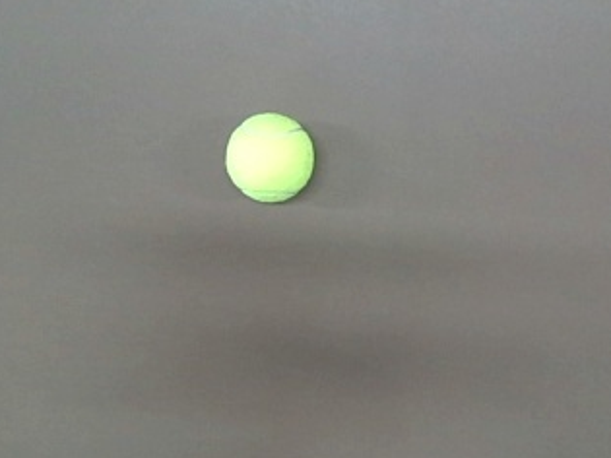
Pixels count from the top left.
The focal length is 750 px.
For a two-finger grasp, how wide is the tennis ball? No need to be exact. Approximately 6 cm.
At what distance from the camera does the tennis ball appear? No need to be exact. Its depth is about 54 cm.
